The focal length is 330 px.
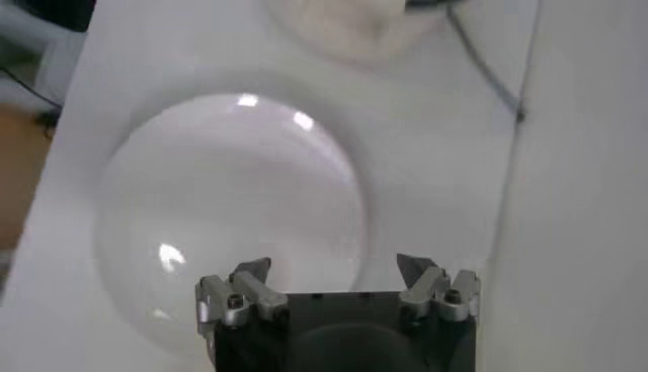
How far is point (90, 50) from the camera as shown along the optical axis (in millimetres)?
383

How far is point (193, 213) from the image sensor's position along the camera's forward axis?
1.303 ft

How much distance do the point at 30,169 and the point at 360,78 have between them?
1093mm

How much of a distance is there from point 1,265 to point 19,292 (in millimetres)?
862

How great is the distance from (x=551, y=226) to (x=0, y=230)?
1378 mm

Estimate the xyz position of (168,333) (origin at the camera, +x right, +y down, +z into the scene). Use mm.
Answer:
(-180, 161, 378)

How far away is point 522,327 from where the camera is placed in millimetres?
445

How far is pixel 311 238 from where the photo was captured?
16.79 inches

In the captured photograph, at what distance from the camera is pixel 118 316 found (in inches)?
14.85

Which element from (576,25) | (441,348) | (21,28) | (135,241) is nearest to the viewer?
(441,348)

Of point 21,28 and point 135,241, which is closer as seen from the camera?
point 135,241

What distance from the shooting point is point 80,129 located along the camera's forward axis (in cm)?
37.8

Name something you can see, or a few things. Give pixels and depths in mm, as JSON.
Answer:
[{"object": "plate", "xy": [233, 191], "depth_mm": 409}]

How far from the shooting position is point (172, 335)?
1.242ft

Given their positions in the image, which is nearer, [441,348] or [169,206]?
[441,348]

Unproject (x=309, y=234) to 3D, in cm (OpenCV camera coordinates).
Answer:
(-2.2, 5.4, 42.6)

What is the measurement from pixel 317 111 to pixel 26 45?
0.903 m

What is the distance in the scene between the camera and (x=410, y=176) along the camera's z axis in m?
0.466
